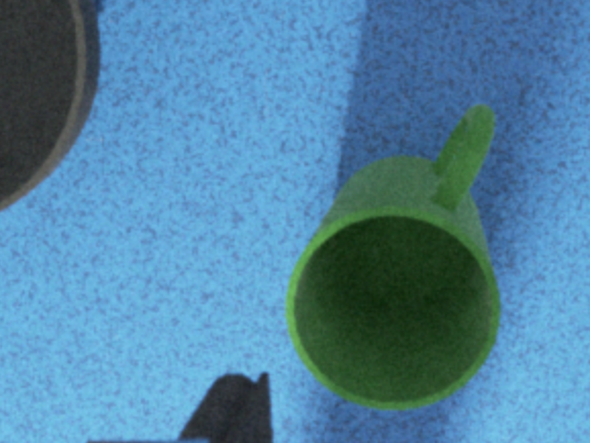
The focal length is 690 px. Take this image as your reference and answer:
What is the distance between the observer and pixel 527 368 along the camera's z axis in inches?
13.08

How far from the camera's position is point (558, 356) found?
328 millimetres

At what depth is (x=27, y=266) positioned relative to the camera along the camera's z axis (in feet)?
1.21

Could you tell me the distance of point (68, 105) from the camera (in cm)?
32.7
